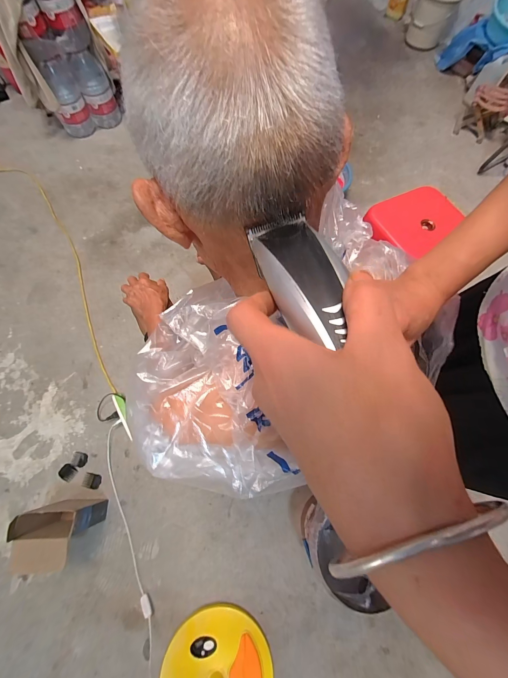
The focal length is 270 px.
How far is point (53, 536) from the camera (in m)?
0.741
